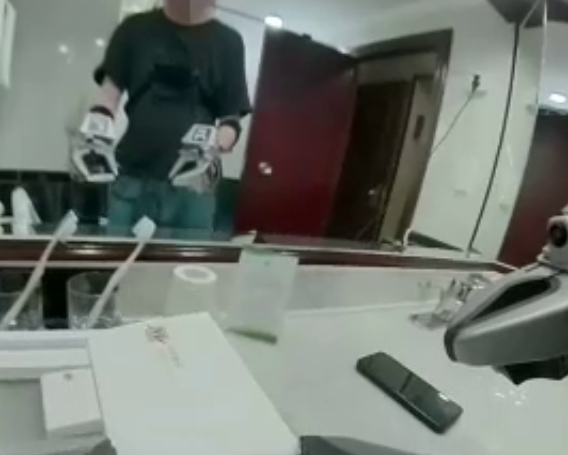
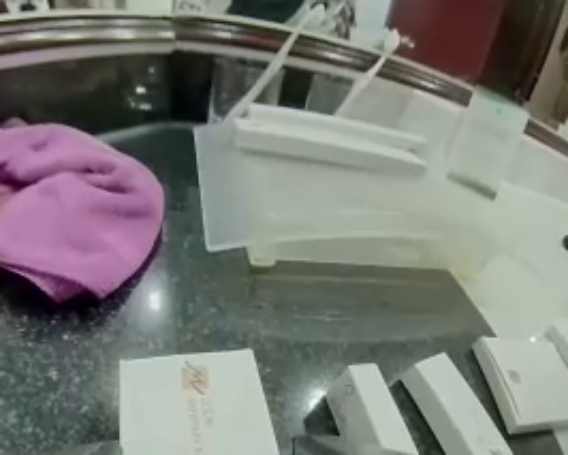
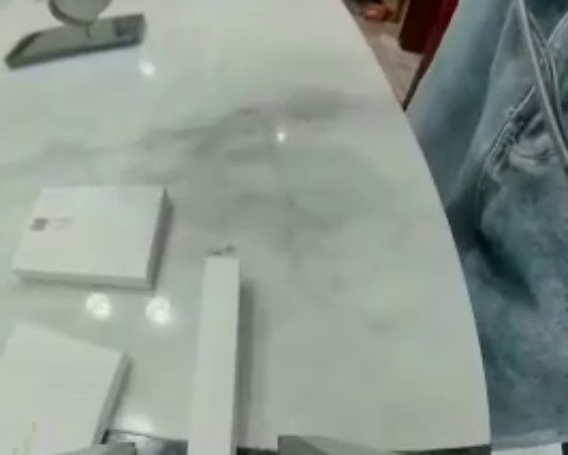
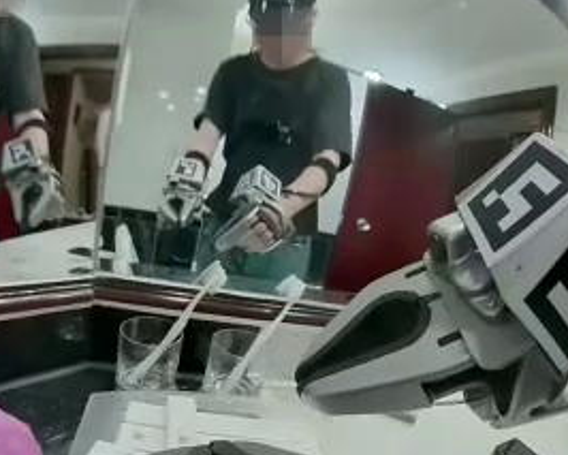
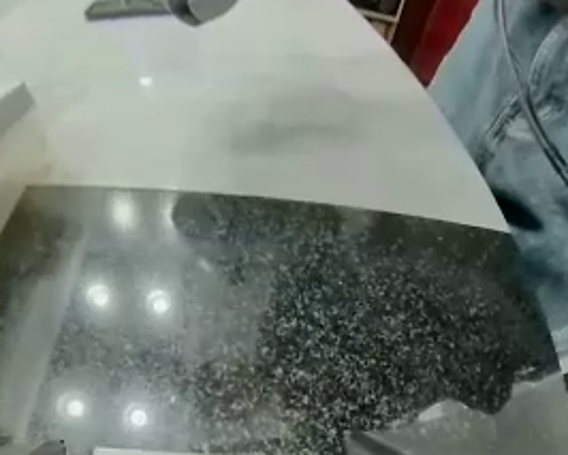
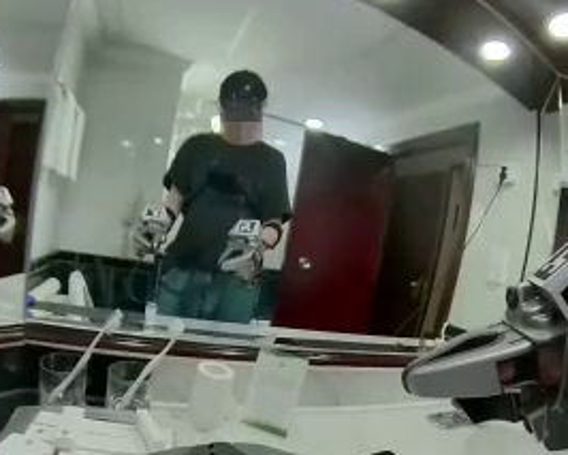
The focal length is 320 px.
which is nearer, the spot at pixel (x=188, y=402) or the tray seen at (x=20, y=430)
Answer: Pretty sure it's the tray seen at (x=20, y=430).
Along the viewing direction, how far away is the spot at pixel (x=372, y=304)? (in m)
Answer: It's 2.417 meters away.
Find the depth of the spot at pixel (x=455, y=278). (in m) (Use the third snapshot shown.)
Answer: The spot at pixel (x=455, y=278) sits about 0.183 meters away.
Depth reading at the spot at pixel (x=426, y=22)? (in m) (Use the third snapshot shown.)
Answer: Estimated at 1.714 meters.
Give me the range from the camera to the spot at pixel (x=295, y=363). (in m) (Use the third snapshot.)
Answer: That's 0.141 meters.
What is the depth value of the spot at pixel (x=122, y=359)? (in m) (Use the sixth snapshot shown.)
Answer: 0.461 meters or so.
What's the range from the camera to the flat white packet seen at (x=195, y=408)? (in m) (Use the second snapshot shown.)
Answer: Close to 0.102 meters.
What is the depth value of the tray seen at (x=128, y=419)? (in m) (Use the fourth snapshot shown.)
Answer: Close to 0.228 meters.
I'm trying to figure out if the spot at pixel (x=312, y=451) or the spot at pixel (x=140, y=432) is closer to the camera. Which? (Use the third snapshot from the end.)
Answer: The spot at pixel (x=140, y=432), I think.
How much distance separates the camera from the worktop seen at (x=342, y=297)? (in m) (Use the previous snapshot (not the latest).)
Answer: That's 0.158 meters.
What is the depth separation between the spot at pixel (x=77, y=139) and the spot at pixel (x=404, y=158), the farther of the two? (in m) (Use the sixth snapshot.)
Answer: Roughly 0.913 meters.
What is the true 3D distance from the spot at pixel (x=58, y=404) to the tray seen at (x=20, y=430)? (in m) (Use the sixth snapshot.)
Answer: I get 0.099 meters.
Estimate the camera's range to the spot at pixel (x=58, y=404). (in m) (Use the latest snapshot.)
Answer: I'd say 0.363 meters.
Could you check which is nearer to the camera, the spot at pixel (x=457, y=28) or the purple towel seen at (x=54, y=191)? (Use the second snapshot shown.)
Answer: Going with the purple towel seen at (x=54, y=191).
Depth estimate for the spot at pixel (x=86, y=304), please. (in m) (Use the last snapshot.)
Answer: Roughly 1.282 meters from the viewpoint.
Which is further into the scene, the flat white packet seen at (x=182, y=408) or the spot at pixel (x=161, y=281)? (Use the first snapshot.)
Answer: The spot at pixel (x=161, y=281), by depth.
